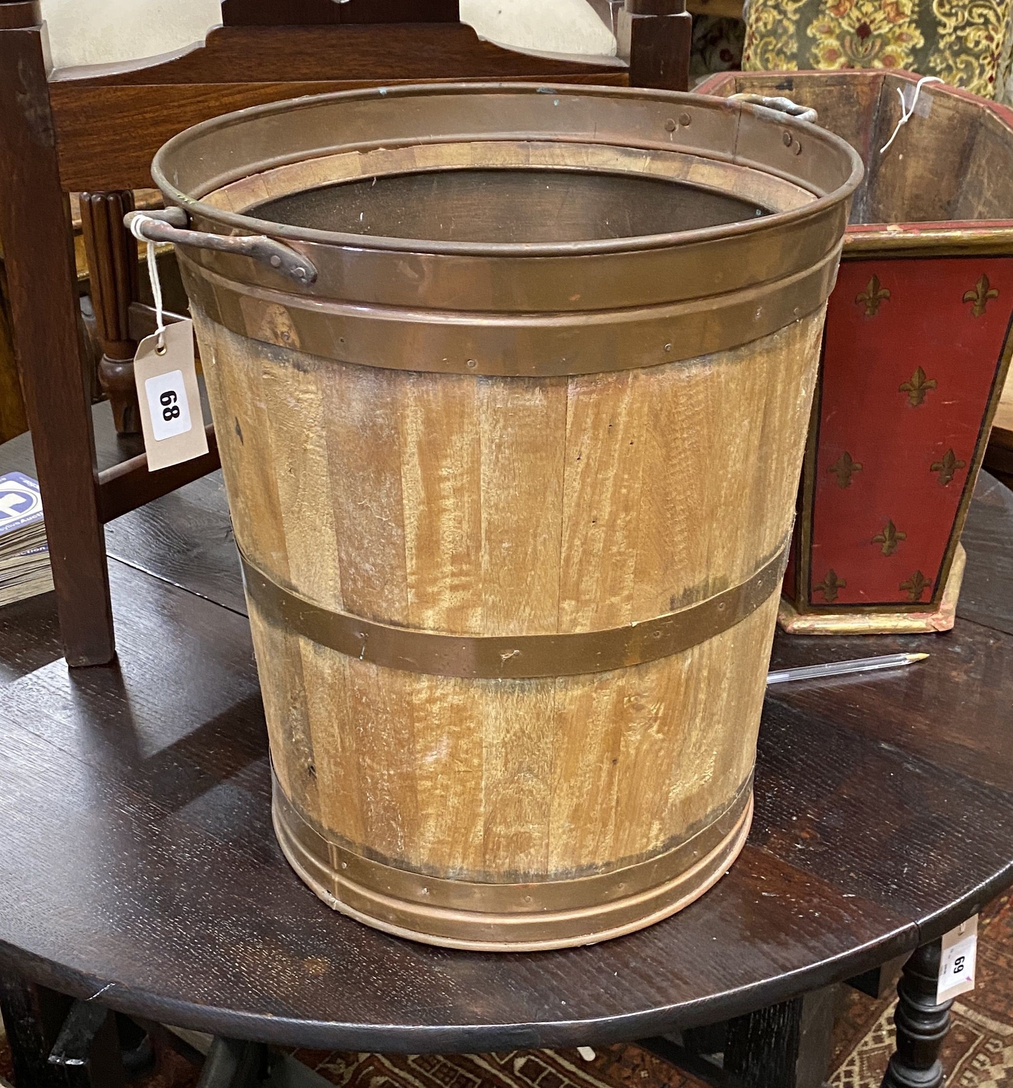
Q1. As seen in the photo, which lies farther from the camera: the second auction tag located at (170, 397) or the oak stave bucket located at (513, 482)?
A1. The second auction tag lies farther out.

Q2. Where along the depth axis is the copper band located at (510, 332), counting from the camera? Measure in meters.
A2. Estimated at 0.858 meters.

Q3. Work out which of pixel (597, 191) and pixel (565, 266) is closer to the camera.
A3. Going with pixel (565, 266).

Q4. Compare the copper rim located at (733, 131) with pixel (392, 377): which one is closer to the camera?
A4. Pixel (392, 377), it seems.

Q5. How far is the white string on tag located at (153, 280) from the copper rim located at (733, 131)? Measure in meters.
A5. Just about 0.352 meters.

